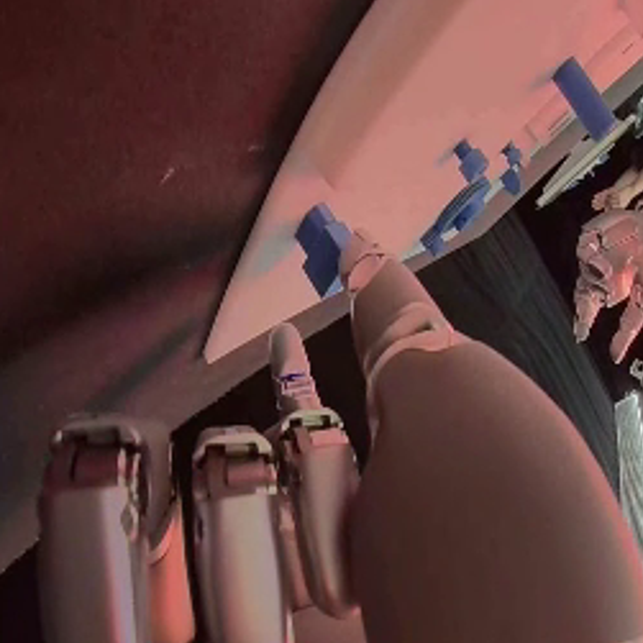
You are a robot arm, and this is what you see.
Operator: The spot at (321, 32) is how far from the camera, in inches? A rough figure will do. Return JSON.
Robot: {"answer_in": 3}
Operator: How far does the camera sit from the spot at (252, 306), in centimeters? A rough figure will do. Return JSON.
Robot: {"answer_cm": 20}
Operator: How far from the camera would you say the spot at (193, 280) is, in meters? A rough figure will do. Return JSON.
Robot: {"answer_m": 0.14}
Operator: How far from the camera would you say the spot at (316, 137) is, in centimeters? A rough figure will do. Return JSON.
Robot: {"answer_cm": 11}
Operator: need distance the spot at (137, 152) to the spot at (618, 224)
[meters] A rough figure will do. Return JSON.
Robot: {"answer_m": 0.47}
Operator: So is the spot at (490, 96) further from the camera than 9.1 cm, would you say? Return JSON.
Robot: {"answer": true}
